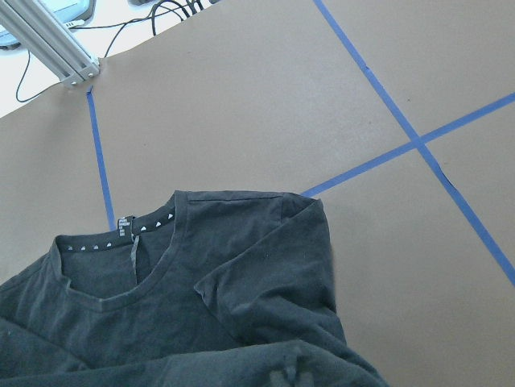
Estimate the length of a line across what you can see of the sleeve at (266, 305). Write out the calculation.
Physical size ~ 13.0 cm
Endpoints: (220, 321), (333, 284)
Size in the image = sqrt((333 - 220)**2 + (321 - 284)**2) = 119 px
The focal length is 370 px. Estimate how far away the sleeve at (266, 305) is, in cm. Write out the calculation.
Distance from the camera = focal length * physical size / size in the image = 370 * 13.0 / 119 = 40.4 cm
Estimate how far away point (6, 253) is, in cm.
54.0
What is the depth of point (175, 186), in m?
0.50
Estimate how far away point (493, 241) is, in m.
0.36
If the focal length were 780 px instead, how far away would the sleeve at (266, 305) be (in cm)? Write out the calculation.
Distance from the camera = focal length * physical size / size in the image = 780 * 13.0 / 119 = 85.2 cm
